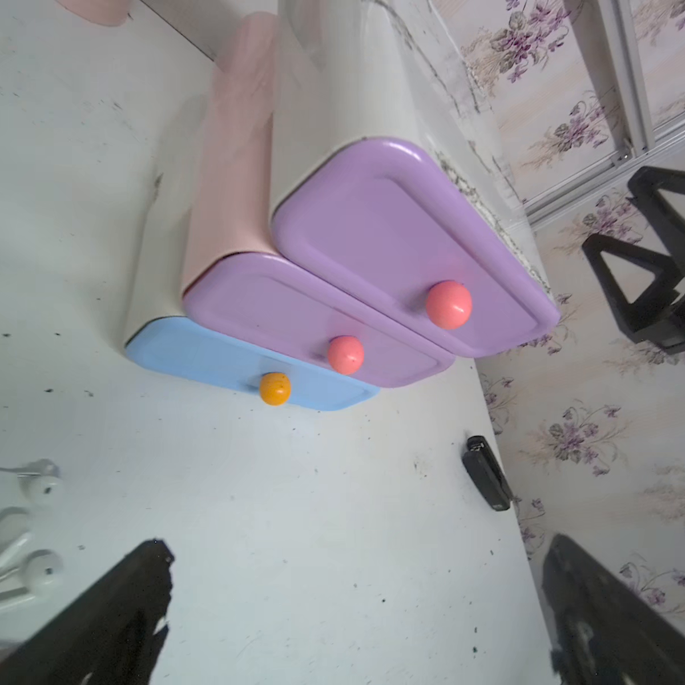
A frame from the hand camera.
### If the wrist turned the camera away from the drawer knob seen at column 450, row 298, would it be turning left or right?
left

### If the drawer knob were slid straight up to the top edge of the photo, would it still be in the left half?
no

